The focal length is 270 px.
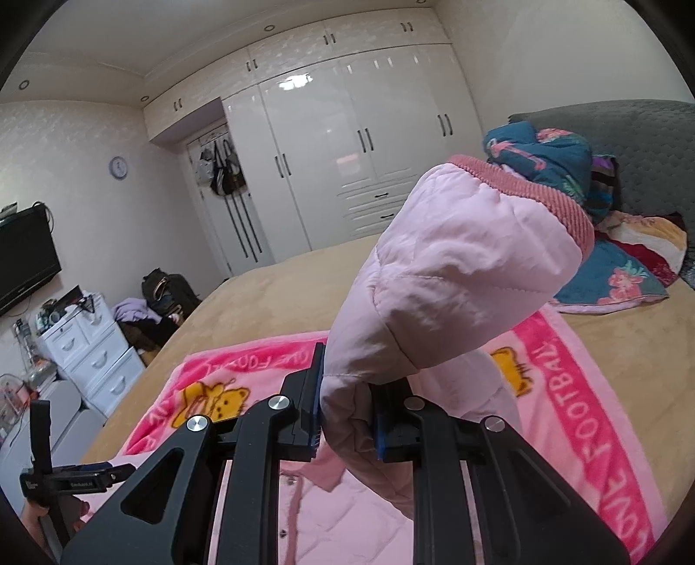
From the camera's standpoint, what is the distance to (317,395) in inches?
3.30

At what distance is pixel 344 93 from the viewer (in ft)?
6.59

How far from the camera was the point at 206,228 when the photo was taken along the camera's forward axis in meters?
3.12

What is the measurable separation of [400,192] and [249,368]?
7.233 ft

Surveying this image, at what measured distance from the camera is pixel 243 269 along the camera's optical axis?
3.37 metres

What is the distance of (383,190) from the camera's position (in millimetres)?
2391

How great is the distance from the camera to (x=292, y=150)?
223.1 centimetres

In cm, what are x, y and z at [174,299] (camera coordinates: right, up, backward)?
(-142.6, -11.4, -189.5)

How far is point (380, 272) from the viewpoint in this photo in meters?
0.09

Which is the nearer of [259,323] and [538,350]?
[538,350]

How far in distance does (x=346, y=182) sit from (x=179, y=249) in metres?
1.98

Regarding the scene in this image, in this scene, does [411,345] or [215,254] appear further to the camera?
[215,254]

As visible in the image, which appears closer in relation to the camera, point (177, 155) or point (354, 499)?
point (354, 499)

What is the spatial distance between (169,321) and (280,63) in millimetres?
2501

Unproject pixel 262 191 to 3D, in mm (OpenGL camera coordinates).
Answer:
(-806, 911, -2385)

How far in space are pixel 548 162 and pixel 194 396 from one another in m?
1.22

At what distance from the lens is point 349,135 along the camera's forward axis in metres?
2.18
